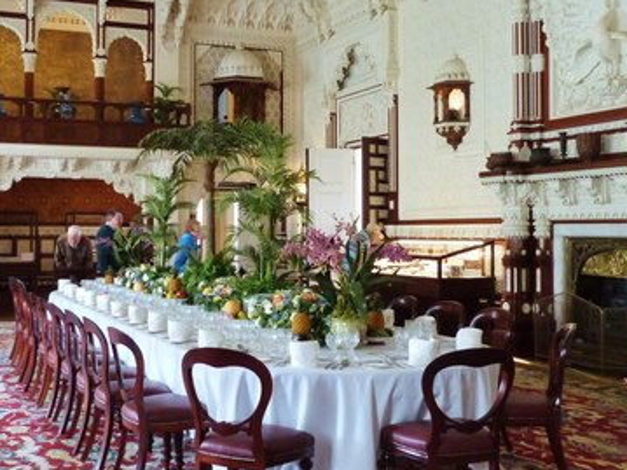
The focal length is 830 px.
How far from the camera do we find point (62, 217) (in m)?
16.0

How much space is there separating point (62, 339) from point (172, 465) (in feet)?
4.52

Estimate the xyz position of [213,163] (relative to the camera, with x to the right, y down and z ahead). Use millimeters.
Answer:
(-1284, -923, 10547)

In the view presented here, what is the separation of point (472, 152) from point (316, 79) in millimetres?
5046

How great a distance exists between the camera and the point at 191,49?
49.4ft

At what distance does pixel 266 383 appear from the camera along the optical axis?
12.5 feet

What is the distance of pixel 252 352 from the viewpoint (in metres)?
4.61

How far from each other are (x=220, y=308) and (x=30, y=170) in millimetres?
8913

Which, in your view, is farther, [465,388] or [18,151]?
[18,151]

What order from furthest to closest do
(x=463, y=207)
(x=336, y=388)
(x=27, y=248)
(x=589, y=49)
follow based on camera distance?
(x=27, y=248) > (x=463, y=207) > (x=589, y=49) > (x=336, y=388)

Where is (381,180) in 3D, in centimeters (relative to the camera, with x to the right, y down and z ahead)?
(104, -84, 1283)

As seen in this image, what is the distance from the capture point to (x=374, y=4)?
12640 millimetres

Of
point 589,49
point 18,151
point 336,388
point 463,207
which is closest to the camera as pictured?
point 336,388

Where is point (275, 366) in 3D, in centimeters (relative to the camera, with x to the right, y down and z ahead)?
(-20, 67, 428)

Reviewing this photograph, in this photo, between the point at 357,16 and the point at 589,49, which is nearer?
the point at 589,49

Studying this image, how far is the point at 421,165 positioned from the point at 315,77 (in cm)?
412

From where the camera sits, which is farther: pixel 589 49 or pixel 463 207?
pixel 463 207

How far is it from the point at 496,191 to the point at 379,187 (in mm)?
3212

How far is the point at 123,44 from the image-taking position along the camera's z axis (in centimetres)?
1670

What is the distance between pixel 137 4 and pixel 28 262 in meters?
5.05

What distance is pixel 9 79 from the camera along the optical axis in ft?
52.6

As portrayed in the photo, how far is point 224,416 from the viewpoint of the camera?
4151 mm

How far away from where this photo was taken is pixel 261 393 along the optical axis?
3945 millimetres
